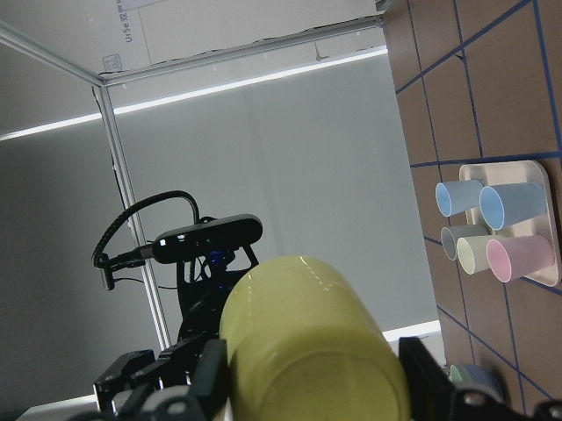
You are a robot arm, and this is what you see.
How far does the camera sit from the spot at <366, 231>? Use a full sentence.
The spot at <366, 231> appears at a camera distance of 252.8 cm.
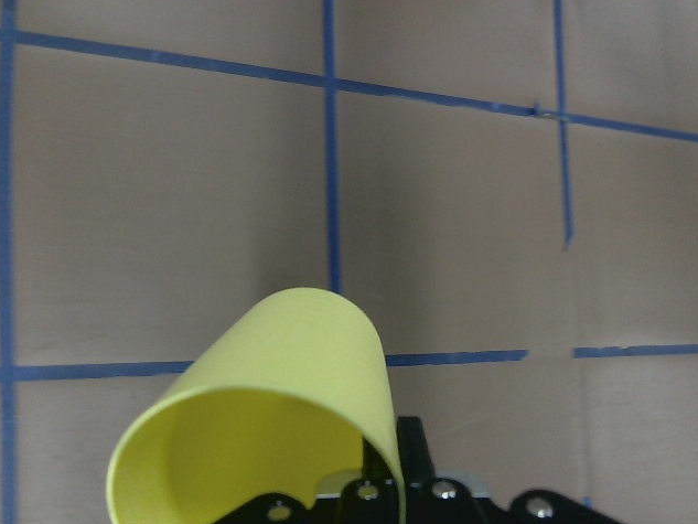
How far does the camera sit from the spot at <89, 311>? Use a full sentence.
The spot at <89, 311> appears at a camera distance of 37.4 cm.
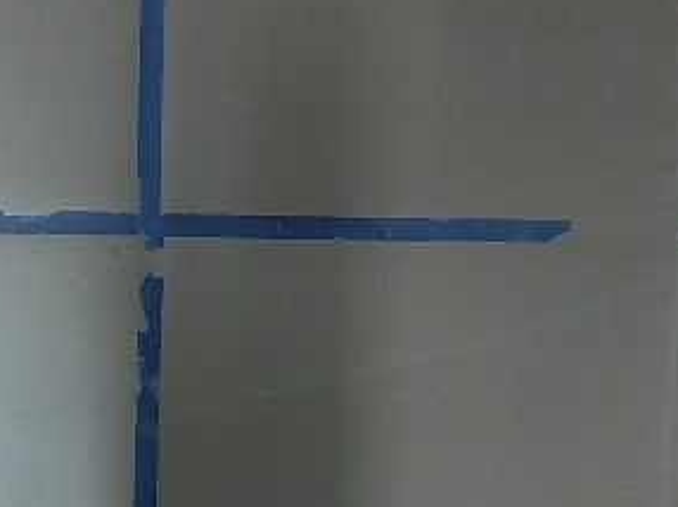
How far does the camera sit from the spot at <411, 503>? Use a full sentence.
The spot at <411, 503> appears at a camera distance of 50.7 cm.
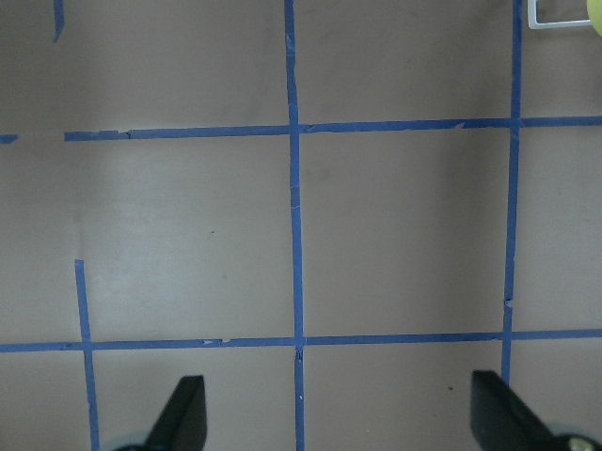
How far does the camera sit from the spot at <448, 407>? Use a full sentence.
The spot at <448, 407> appears at a camera distance of 51.5 cm.
